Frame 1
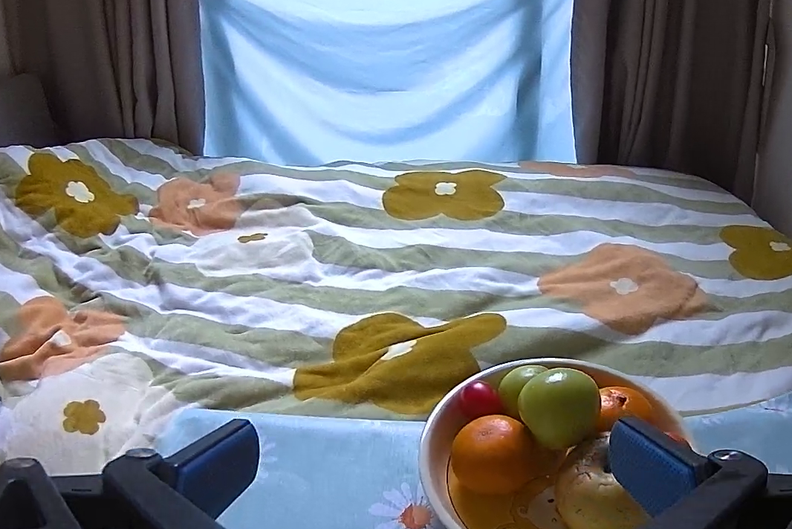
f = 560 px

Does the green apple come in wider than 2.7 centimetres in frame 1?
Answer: Yes
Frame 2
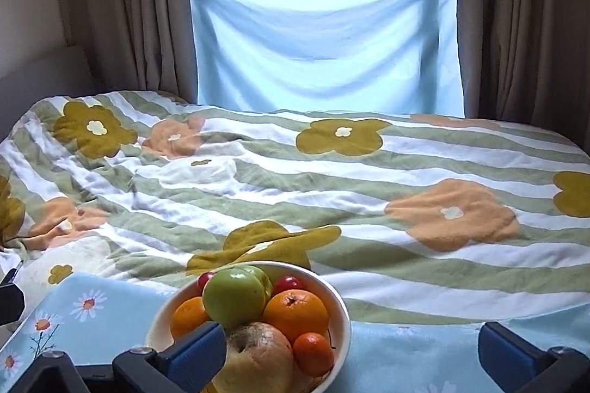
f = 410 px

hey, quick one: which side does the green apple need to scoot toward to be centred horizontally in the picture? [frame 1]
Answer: Left
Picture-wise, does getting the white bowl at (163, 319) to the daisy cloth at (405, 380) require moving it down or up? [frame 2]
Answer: Down
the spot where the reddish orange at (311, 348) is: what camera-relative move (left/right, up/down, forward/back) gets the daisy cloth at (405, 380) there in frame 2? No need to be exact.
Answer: Left: 8 centimetres, up: 4 centimetres, back: 3 centimetres
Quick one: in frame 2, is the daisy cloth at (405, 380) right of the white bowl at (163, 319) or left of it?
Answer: Right
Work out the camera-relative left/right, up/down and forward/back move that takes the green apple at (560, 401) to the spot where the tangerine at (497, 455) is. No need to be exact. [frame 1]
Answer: Left: 4 centimetres, down: 4 centimetres, forward: 1 centimetre
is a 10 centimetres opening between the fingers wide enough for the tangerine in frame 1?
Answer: Yes
